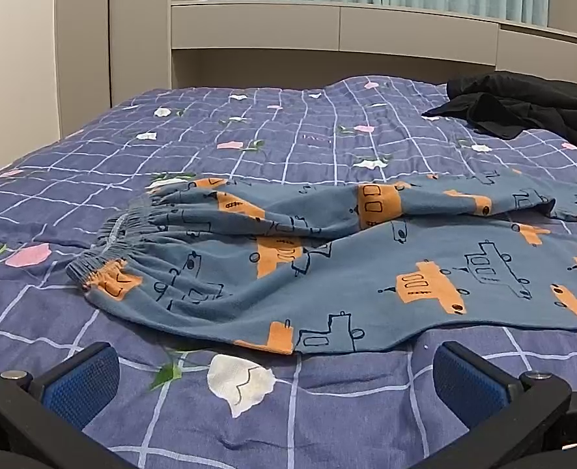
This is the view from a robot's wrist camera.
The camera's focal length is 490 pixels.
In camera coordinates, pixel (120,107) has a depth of forty-six inches.
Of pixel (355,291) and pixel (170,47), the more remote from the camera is pixel (170,47).
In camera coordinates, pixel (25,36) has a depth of sixty-three inches.
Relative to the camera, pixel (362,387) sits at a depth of ten inches.
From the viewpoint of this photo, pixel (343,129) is thirty-six inches away.
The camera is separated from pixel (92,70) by seventy-five inches.
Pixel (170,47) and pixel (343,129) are forty-nine inches apart.
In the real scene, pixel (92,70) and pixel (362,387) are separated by eighty inches, point to point.
